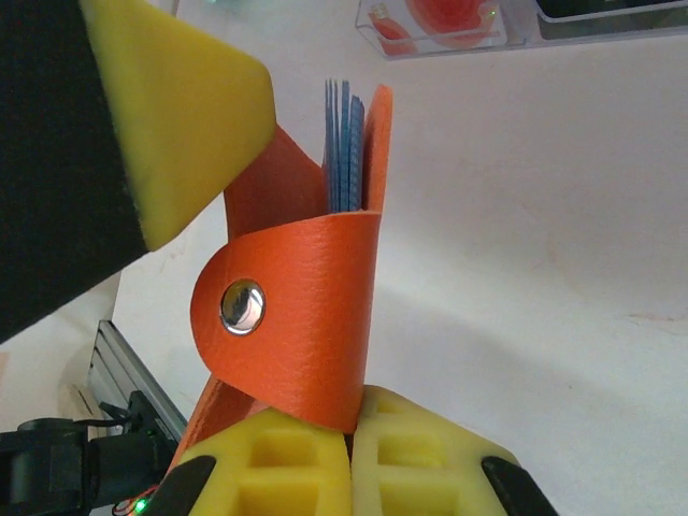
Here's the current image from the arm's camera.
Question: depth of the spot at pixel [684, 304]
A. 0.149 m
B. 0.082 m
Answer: A

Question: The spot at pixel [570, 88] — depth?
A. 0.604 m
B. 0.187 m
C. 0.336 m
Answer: B

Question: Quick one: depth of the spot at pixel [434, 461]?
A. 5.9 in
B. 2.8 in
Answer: B

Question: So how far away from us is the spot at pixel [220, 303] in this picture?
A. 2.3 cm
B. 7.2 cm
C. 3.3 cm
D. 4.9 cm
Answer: B

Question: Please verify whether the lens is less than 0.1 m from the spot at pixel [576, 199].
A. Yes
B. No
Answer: B

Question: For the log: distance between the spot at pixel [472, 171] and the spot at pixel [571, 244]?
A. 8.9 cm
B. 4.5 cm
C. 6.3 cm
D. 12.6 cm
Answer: C

